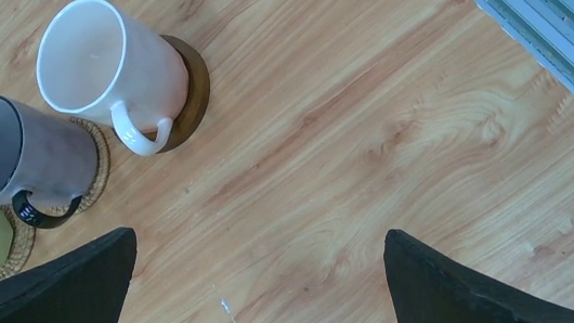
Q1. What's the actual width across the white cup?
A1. 8.0 cm

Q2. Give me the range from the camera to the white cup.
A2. 31.0 cm

